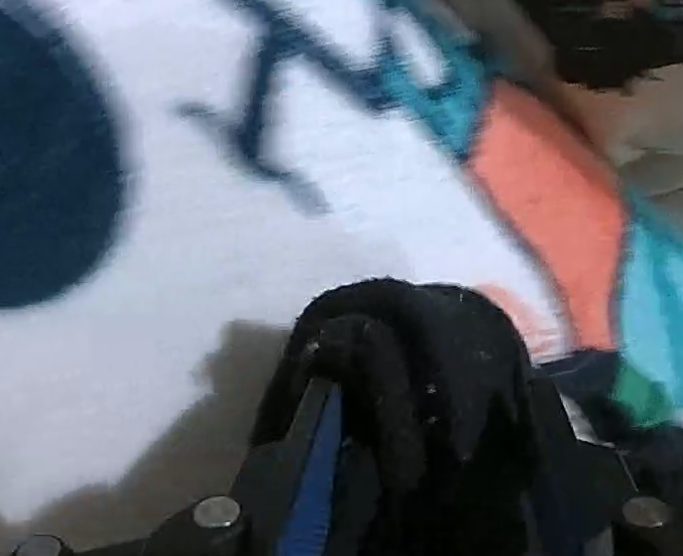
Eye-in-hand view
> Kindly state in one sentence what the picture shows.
The picture shows a close view of a gripper and soft black material in front of a colourful printed fabric.
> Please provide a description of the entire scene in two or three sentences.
A dark gripper with a blue strip on one side is visible at the bottom of the view, with soft black material between its jaws. Behind it lies a mostly white printed fabric with navy, teal, coral and green areas. Brown and dark shapes appear out of focus in the upper right corner.
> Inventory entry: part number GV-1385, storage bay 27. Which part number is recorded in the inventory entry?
The recorded part number is GV-1385.
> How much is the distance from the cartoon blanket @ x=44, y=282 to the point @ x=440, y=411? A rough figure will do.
9 cm
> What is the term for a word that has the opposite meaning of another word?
Such a word is called an antonym.
